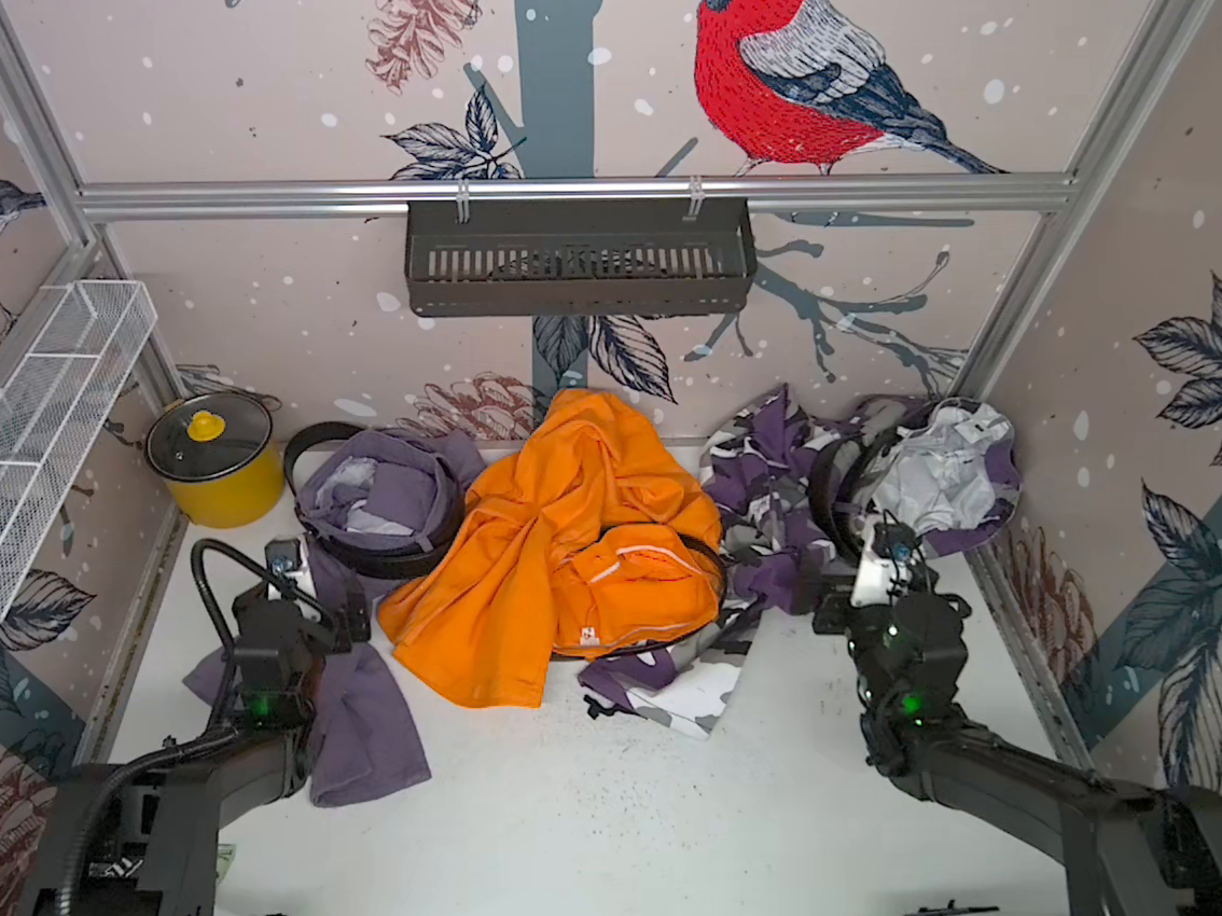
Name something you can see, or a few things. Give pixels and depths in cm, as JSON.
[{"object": "white wire mesh shelf", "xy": [8, 458], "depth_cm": 79.1}, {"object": "black hanging basket", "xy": [494, 259], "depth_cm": 108.2}]
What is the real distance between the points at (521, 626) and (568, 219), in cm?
49.8
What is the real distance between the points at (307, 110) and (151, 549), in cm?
66.1
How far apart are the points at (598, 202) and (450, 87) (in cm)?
21.2
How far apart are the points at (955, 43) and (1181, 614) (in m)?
0.644
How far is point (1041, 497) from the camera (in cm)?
106.1
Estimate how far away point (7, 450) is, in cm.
79.4
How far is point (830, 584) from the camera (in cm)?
79.3
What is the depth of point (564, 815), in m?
0.867
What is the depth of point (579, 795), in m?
0.882
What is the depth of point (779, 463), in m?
1.163
